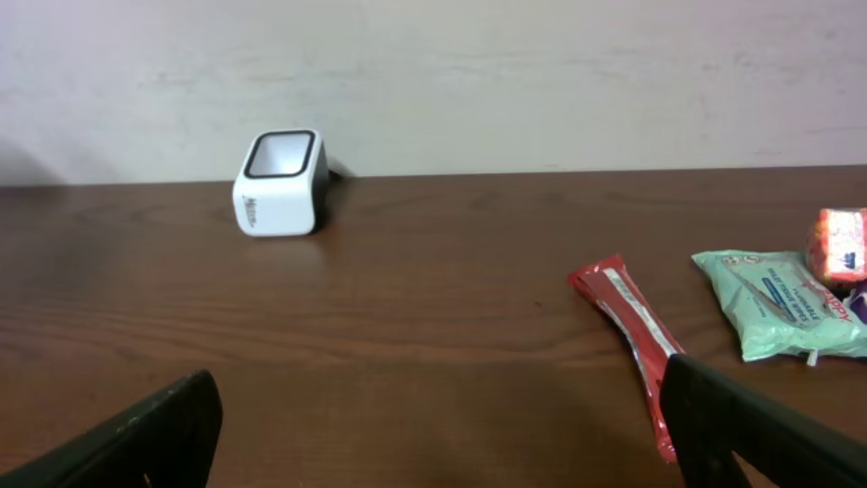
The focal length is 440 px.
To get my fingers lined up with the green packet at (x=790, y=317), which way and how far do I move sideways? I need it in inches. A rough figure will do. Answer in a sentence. The side-to-side move that centers the gripper on the green packet at (x=790, y=317) is 10 in right.
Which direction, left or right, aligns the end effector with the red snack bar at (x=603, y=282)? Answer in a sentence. To bring the tool in line with the red snack bar at (x=603, y=282), nudge it right.
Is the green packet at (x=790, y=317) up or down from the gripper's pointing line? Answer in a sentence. In the gripper frame, the vertical direction toward the green packet at (x=790, y=317) is down.
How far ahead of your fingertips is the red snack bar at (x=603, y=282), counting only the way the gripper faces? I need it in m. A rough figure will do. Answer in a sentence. Ignoring sideways offset, the red snack bar at (x=603, y=282) is ahead of the fingertips along the approach axis by 0.25 m.
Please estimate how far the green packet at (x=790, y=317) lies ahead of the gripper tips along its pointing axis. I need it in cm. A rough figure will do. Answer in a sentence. Measured along the approach axis, the fingertips are short of the green packet at (x=790, y=317) by 19 cm.
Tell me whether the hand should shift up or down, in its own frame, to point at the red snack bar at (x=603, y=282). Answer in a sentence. For pointing at the red snack bar at (x=603, y=282), the required vertical shift in the gripper's own frame is down.
